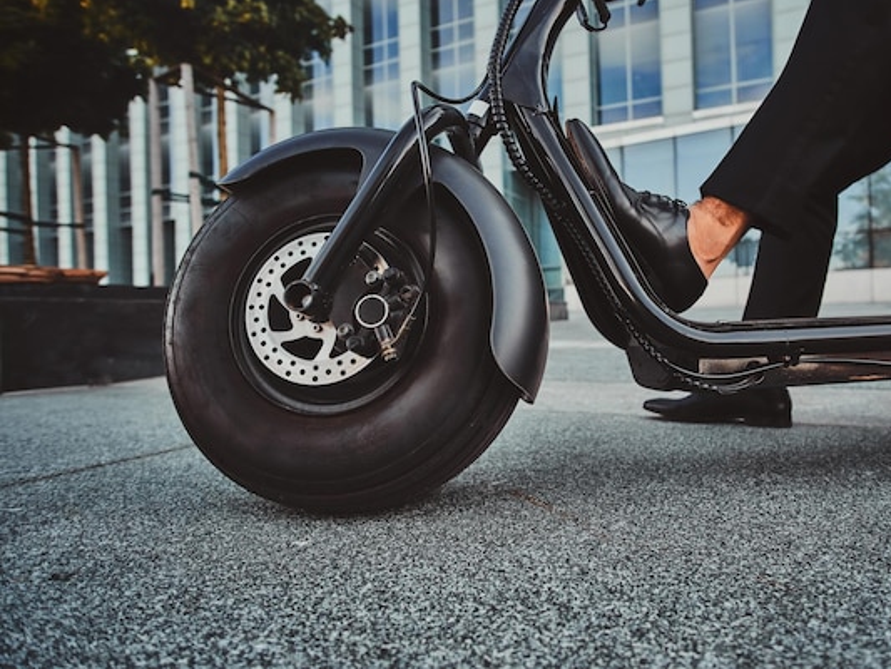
What gripper opening do I need for the black leather shoe located at x=644, y=224? Roughly is fine. Answer: roughly 9 centimeters
Give me the width of the disc brake rotor, please. Roughly is fine. Answer: About 17 centimeters across.
Can you tell how far the black mudguard located at x=490, y=229 is from the camera? Roughly is fine. Answer: I'd estimate 91 centimeters.
how far away is the black mudguard located at x=490, y=229 from the black tire located at x=308, y=400
Roughly is fine. Answer: About 30 centimeters.
wondering how long the black leather shoe located at x=644, y=224 is
Roughly is fine. Answer: Probably 29 centimeters.
what's the real distance the black leather shoe located at x=644, y=224 to the disc brake rotor located at x=293, y=328
Roughly is fine. Answer: roughly 47 centimeters
